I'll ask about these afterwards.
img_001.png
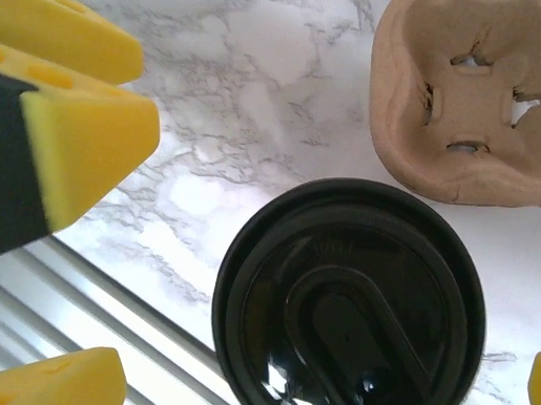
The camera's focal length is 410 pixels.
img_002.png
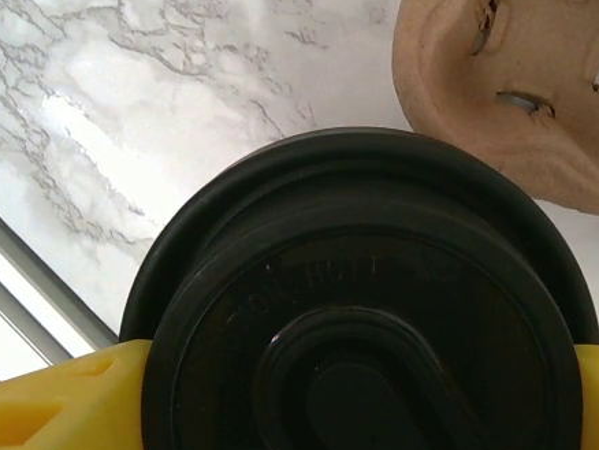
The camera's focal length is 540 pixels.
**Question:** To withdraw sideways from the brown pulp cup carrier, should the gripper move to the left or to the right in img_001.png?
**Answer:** left

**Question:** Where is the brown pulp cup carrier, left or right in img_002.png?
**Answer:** right

